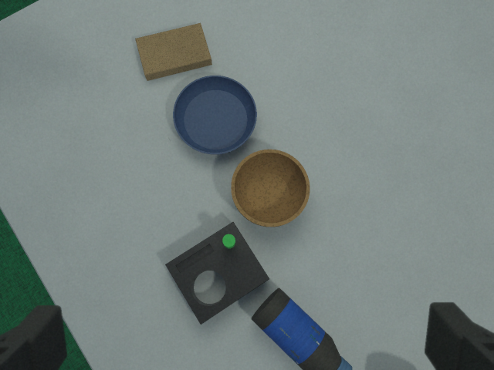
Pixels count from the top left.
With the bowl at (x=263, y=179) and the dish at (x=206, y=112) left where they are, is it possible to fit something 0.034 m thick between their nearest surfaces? nope
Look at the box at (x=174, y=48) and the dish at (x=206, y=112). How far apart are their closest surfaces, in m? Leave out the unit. 0.024
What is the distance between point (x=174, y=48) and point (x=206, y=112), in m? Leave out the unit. 0.087
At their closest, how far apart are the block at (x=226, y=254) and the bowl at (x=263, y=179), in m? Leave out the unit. 0.012
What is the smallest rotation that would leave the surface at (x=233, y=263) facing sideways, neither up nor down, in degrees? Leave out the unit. 90
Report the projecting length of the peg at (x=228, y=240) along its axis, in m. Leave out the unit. 0.031
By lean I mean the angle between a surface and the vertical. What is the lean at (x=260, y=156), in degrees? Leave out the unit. 11
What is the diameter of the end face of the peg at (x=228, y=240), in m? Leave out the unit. 0.013
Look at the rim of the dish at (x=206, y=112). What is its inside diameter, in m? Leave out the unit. 0.093
